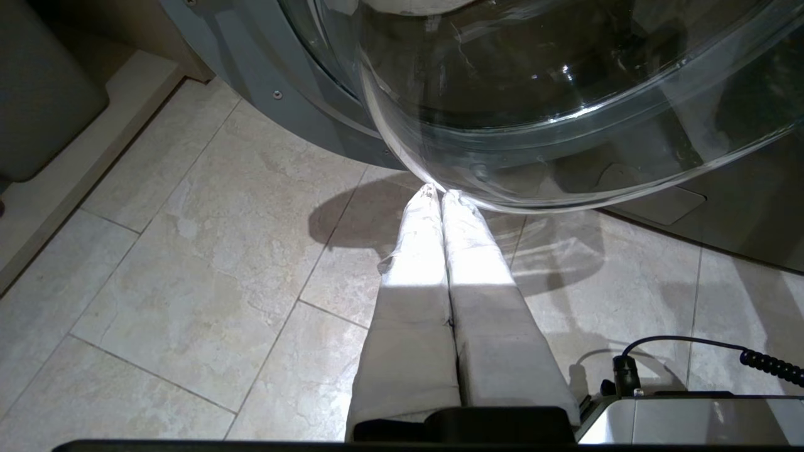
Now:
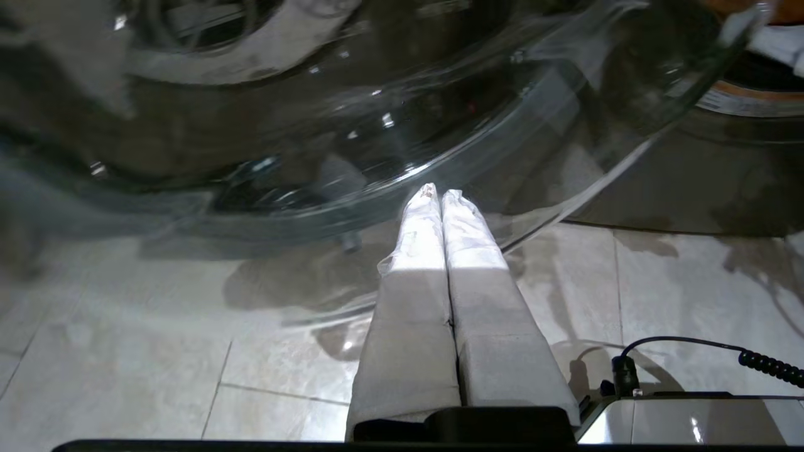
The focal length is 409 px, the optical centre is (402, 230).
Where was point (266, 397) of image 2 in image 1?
[337, 321]
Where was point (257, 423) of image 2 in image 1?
[325, 342]
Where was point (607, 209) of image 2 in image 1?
[723, 217]
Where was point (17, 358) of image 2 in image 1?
[135, 236]
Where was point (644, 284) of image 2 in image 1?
[746, 307]
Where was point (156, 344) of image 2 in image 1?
[249, 251]
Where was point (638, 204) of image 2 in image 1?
[762, 216]
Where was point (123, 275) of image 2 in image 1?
[232, 185]
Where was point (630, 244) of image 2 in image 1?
[737, 262]
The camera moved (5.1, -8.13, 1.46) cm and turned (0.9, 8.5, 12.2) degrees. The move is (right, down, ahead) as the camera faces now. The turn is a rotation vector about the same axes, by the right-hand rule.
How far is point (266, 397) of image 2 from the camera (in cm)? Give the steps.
In image 1: (337, 321)
Lens distortion: small
Without the rotation = (337, 321) rotated by (-0.9, -8.5, -12.2) degrees = (295, 349)
Shift in y = 349 − 397 = -48 px
Pixels from centre = 349 − 230 = 119 px
Depth = (focal length × move down − pixels from centre × move ahead) / shift = (409 × (-8.13) − 119 × 1.46) / (-48) = (-3325.17 − 173.74) / (-48) = -3498.91 / (-48) = 72.9 cm
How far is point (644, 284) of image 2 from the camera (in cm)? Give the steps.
In image 1: (746, 307)
Lens distortion: small
Without the rotation = (746, 307) rotated by (-0.9, -8.5, -12.2) degrees = (662, 244)
Shift in y = 244 − 284 = -40 px
Pixels from centre = 244 − 230 = 14 px
Depth = (focal length × move down − pixels from centre × move ahead) / shift = (409 × (-8.13) − 14 × 1.46) / (-40) = (-3325.17 − 20.44) / (-40) = -3345.61 / (-40) = 83.6 cm
